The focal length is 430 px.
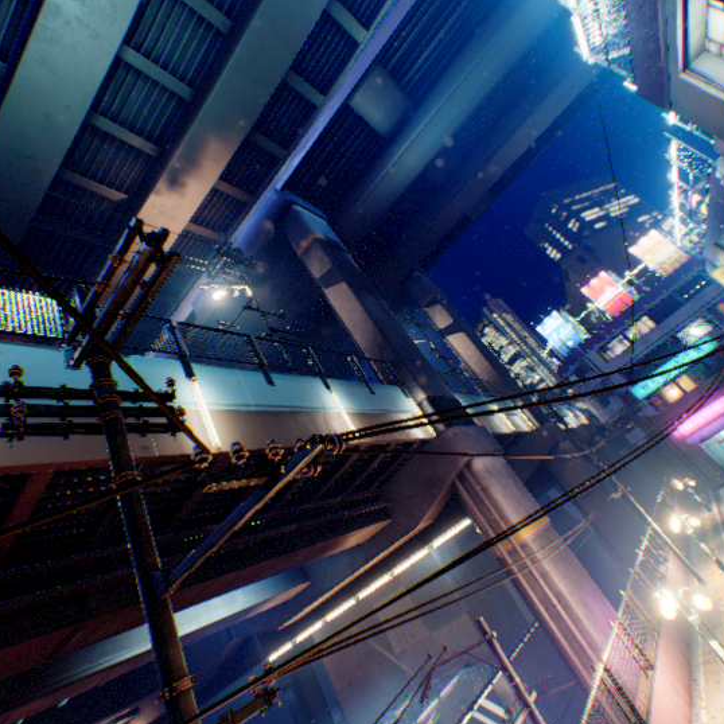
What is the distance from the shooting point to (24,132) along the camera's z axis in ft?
46.7

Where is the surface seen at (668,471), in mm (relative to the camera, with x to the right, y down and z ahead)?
(27888, 9896, 40364)

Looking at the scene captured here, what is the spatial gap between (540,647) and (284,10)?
36768 mm

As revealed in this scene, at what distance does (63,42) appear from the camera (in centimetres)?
1293

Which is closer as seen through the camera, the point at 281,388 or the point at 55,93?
the point at 281,388

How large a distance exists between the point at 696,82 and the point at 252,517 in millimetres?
16112

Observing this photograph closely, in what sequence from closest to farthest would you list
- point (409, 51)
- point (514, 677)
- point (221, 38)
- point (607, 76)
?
point (514, 677)
point (221, 38)
point (409, 51)
point (607, 76)

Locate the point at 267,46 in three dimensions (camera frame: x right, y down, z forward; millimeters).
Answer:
(-3630, -12076, 15814)

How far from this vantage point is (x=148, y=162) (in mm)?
18501

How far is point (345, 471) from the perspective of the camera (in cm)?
1583

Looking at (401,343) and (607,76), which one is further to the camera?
(607,76)

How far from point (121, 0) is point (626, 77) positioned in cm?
1571

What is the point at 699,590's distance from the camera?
57.2ft

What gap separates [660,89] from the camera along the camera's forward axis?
11421 millimetres

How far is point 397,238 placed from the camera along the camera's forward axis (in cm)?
3239

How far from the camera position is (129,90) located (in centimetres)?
1609

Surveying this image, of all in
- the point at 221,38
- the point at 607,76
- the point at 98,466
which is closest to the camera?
the point at 98,466

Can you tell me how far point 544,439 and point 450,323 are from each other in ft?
34.8

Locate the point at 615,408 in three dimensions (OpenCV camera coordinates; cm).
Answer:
(2450, 439, 4241)

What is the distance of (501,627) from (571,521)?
47.8 m

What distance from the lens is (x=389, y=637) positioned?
2869 cm

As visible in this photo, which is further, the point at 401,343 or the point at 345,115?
the point at 345,115

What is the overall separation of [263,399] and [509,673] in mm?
8856
